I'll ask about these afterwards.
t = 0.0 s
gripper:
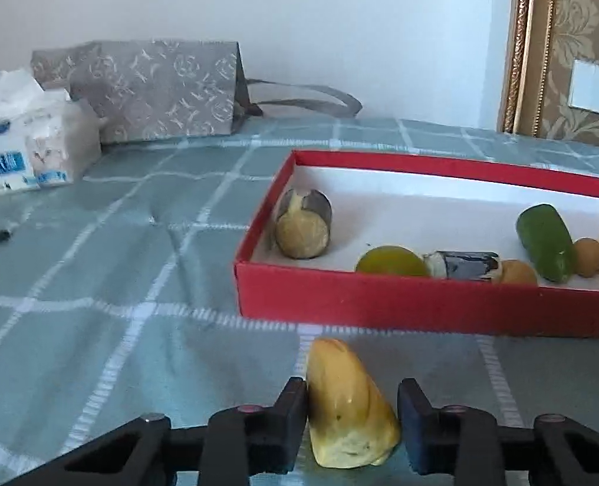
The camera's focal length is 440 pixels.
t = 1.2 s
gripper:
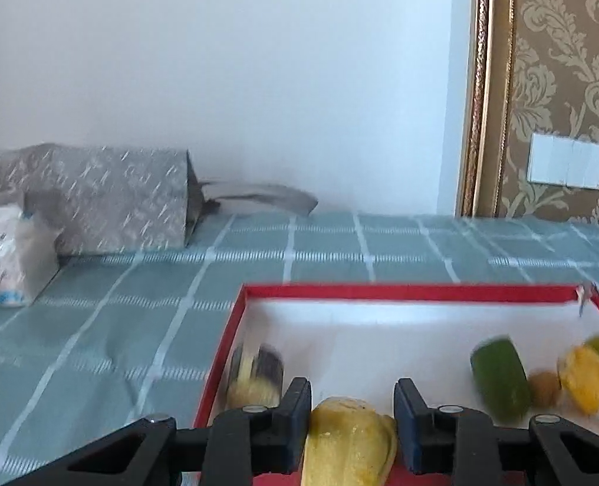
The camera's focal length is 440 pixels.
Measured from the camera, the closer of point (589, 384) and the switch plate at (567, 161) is point (589, 384).
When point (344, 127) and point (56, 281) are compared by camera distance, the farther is point (344, 127).
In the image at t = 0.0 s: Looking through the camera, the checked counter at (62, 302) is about 235 mm away.
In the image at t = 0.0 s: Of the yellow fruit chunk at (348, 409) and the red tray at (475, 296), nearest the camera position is the yellow fruit chunk.
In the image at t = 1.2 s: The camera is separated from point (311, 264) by 482 mm.
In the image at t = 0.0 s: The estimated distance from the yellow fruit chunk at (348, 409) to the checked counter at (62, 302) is 191 mm.
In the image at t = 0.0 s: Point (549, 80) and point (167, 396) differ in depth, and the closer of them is point (167, 396).
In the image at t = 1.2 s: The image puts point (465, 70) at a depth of 663 mm.
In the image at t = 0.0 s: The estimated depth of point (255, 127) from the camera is 569 mm.
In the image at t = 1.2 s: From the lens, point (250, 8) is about 702 mm away.
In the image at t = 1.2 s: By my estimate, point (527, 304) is 354 mm from the camera.
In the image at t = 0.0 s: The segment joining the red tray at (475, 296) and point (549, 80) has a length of 655 mm.
